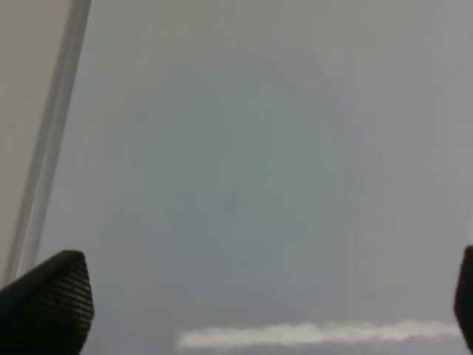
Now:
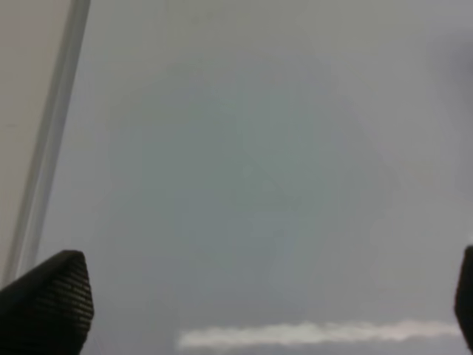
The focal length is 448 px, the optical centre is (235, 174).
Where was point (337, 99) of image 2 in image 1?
[336, 99]
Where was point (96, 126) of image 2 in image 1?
[96, 127]
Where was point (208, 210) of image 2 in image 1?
[208, 210]
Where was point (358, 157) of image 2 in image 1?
[357, 157]
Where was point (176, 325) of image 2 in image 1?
[175, 326]
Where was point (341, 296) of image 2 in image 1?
[340, 297]
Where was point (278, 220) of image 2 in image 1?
[277, 220]
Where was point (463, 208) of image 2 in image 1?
[463, 208]
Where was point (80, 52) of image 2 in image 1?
[80, 54]
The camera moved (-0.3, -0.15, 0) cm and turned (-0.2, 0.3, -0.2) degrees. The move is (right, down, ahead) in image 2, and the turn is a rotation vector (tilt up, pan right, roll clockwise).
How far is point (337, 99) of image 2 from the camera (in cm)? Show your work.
In image 1: (336, 99)
Lens distortion: small
Corrected for the turn = (336, 99) rotated by (0.2, -0.3, 0.2) degrees = (334, 98)
Parallax in x = 334 - 337 = -3 px, too small to triangulate
Depth ≈ 43.5 cm
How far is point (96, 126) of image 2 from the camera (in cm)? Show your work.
In image 1: (96, 127)
Lens distortion: small
Corrected for the turn = (96, 127) rotated by (0.2, -0.3, 0.2) degrees = (94, 125)
Parallax in x = 94 - 96 = -2 px, too small to triangulate
Depth ≈ 43.2 cm
